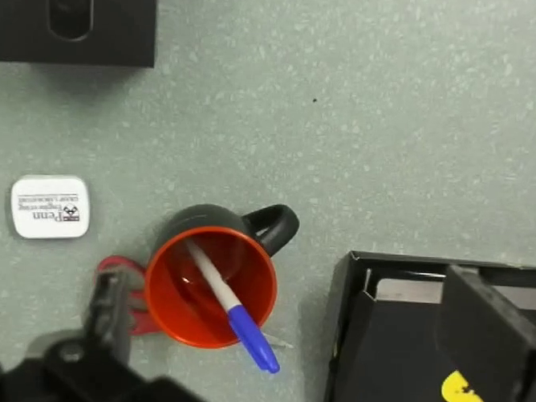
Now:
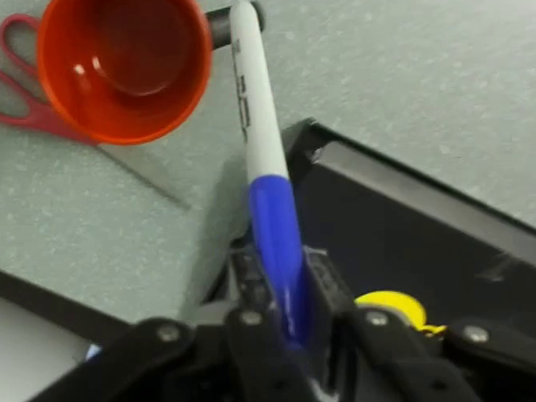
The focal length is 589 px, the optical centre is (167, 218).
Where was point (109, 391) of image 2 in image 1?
on the gripper
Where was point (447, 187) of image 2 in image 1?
[480, 267]
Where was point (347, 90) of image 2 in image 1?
[372, 221]
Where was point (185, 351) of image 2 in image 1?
on the gripper
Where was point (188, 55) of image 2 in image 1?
[245, 246]
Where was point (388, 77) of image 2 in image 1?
[400, 202]
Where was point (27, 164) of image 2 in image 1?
[147, 357]
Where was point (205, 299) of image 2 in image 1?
out of view
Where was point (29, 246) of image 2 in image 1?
out of view
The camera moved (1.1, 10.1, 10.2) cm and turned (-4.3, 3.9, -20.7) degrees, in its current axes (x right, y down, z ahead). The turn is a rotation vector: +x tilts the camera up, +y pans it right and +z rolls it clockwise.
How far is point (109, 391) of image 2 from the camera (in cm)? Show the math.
Same point in image 1: it moves with the camera, so can't triangulate
Depth ≈ 10.2 cm
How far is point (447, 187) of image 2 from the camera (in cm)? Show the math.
Same point in image 1: (480, 267)
Lens distortion: small
Without the rotation = (480, 267) rotated by (4.3, -3.9, 20.7) degrees = (400, 319)
Disparity in y = 319 - 187 = 132 px
Pixels from centre = 319 - 218 = 101 px
Depth = (focal length * move down - pixels from centre * move ahead) / disparity = (589 * 10.1 - 101 * 10.2) / 132 = (5948.9 - 1030.2) / 132 = 4918.7 / 132 = 37.3 cm
